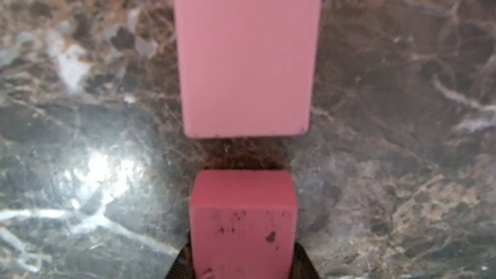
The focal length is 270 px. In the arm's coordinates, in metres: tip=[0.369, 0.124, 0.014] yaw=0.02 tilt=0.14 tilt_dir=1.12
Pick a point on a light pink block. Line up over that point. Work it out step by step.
Light pink block: pixel (243, 219)
Where the gripper would land: (240, 255)
Gap right in the picture: about 0.000 m
Gap up in the picture: about 0.027 m
Picture right, in the arm's axes = (cos(yaw), sin(yaw)) = (cos(0.02), sin(0.02)) = (1.000, 0.020)
Picture up, in the arm's axes = (-sin(yaw), cos(yaw)) = (-0.020, 1.000)
Move = gap right * picture right + gap up * picture up = 0.000 * (1.000, 0.020) + 0.027 * (-0.020, 1.000) = (-0.001, 0.027) m
New position = tip + move = (0.369, 0.124) + (-0.001, 0.027) = (0.368, 0.151) m
Length of the move = sqrt((-0.001)^2 + 0.027^2) = 0.027 m
Lined up already (within 0.02 m)? 0.027 >= 0.02, so no
